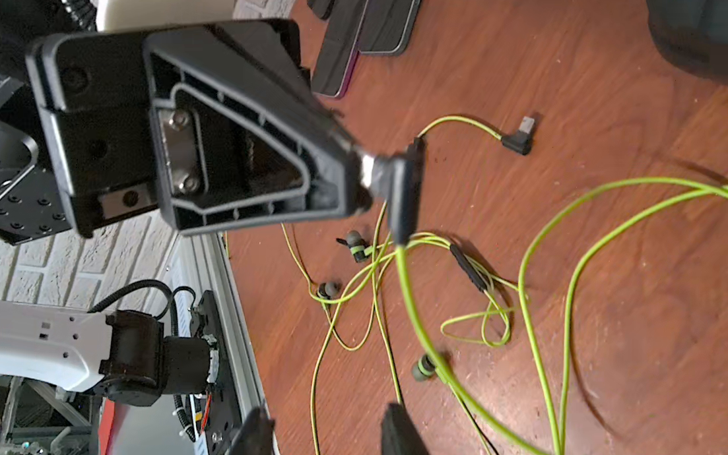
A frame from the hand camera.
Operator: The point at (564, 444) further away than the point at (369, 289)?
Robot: No
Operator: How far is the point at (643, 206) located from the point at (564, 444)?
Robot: 11.5 centimeters
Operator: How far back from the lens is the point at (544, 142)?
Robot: 26.9 centimeters
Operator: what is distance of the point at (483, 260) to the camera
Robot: 29.0 centimeters
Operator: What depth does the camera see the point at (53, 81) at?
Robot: 13.0 centimeters
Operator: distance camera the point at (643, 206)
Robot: 22.4 centimeters
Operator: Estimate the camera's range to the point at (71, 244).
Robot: 69.9 centimeters
